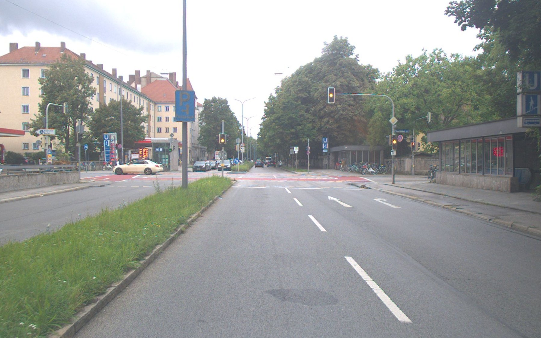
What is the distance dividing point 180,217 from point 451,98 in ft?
151

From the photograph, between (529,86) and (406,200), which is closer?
(529,86)

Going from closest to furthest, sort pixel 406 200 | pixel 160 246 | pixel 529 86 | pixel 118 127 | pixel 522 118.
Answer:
pixel 160 246
pixel 529 86
pixel 522 118
pixel 406 200
pixel 118 127

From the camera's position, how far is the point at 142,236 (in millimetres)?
7504

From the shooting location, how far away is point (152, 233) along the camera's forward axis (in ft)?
26.5

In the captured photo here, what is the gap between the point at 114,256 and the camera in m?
5.82

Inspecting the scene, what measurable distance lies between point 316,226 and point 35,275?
7.57 m

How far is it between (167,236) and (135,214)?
57.8 inches

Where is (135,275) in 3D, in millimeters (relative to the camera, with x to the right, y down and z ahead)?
(-1657, 1250, 6012)

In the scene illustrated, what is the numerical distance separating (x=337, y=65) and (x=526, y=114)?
186ft

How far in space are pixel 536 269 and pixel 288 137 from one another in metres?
64.3

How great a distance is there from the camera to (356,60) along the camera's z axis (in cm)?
7666

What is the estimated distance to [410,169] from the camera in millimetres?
51513

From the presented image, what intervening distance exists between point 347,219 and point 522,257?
16.8 ft

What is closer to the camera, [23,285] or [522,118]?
[23,285]

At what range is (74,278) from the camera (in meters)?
4.83

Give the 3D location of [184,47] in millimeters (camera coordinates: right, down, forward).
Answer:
(-2937, -3933, 16557)

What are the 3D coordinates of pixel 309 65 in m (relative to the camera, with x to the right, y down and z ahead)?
(6.31, -15.75, 77.98)

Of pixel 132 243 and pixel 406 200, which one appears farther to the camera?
pixel 406 200

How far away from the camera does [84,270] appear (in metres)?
4.90

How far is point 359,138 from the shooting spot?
242ft

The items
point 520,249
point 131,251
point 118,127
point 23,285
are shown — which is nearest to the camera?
point 23,285

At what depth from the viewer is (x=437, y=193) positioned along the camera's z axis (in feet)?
73.4
